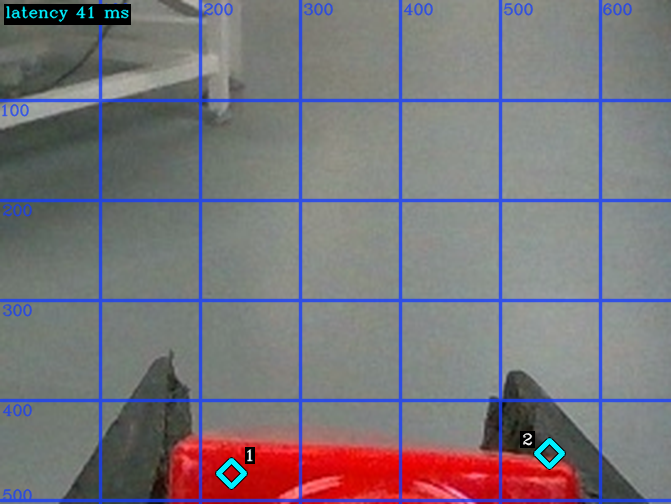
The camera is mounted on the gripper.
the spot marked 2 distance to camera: 0.09 metres
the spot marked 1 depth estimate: 0.08 metres
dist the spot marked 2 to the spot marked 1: 0.03 metres
